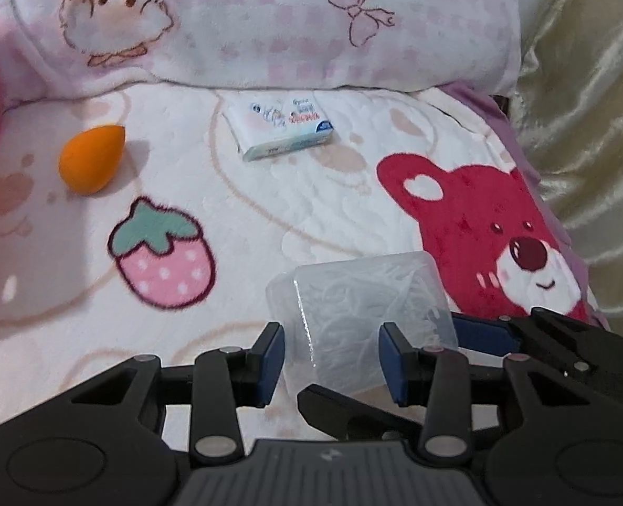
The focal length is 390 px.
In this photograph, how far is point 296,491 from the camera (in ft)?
0.169

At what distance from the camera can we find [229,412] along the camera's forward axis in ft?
0.244

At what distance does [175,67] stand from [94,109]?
76 mm

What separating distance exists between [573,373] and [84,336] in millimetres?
247

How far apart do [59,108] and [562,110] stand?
80.3 centimetres

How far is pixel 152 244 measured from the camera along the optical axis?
0.234 meters

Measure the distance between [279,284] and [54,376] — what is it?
14.0 centimetres

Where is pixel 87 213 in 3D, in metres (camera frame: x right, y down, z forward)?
(-0.149, -0.025, 0.229)

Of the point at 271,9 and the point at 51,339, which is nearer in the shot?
the point at 51,339

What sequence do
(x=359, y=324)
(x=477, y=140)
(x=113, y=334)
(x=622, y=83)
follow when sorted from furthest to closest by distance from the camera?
(x=622, y=83) > (x=477, y=140) > (x=113, y=334) > (x=359, y=324)

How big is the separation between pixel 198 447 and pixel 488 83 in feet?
1.595

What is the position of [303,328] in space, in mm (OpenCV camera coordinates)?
(-3, 30, 156)

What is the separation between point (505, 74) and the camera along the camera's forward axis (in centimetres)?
42.4

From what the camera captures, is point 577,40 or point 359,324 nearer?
point 359,324

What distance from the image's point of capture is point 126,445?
0.058 m

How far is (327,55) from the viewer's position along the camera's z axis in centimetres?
32.6

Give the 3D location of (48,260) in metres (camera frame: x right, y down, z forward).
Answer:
(-0.166, 0.006, 0.206)

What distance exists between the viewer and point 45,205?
0.221 m

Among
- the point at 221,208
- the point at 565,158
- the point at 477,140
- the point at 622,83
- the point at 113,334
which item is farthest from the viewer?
the point at 565,158

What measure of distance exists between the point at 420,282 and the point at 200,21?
0.859 feet

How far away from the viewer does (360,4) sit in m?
0.299

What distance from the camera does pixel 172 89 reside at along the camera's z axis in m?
0.297

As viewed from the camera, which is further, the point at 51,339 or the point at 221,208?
the point at 221,208
